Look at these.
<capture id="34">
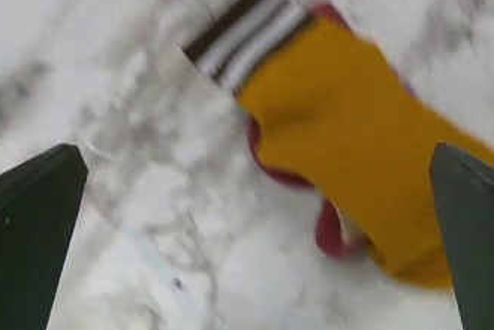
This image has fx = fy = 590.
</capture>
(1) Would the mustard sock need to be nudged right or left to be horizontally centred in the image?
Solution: left
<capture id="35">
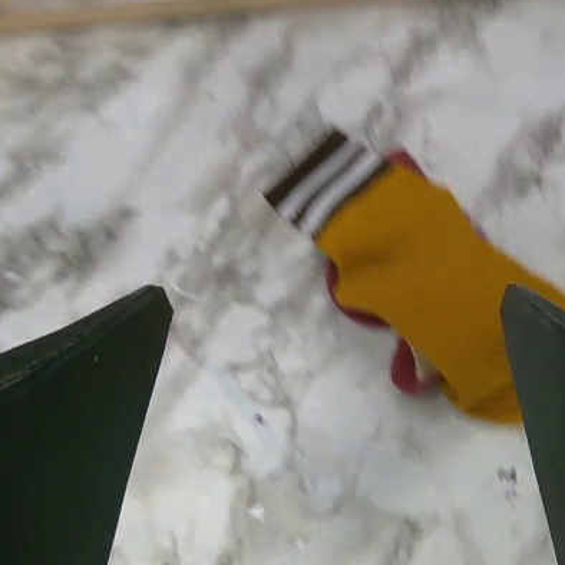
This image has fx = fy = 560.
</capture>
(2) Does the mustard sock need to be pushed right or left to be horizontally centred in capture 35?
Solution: left
